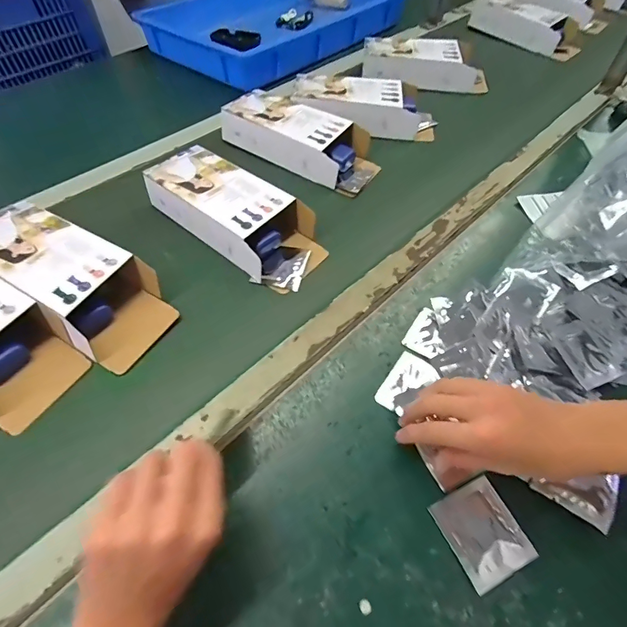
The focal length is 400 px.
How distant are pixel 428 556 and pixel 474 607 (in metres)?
0.045

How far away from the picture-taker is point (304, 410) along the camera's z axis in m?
0.399

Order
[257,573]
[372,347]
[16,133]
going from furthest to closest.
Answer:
[16,133] > [372,347] > [257,573]

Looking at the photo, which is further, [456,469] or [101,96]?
[101,96]

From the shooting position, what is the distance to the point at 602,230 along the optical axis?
18.96 inches

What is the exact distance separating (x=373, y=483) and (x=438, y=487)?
5.8 cm

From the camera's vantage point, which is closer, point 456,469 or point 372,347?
point 456,469

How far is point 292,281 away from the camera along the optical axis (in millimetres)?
490

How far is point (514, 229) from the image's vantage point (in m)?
0.560

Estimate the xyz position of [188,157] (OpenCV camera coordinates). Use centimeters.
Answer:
(-17.3, -21.7, 55.1)

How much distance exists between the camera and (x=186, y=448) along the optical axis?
281 millimetres

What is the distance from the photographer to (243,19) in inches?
39.48

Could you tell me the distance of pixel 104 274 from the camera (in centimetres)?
43.0

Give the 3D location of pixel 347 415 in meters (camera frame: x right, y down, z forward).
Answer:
(0.034, 0.102, 0.399)

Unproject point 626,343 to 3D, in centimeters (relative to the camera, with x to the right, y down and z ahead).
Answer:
(34.9, 3.3, 44.3)

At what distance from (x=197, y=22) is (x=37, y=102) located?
38.55 inches

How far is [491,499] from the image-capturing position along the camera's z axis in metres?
0.350

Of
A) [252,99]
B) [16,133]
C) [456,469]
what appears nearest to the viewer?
[456,469]

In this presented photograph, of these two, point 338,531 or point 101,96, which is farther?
point 101,96

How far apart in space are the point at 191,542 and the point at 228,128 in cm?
59.3

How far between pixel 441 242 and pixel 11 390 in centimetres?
53.1

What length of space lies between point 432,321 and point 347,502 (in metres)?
0.216

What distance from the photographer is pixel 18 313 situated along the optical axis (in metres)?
0.406
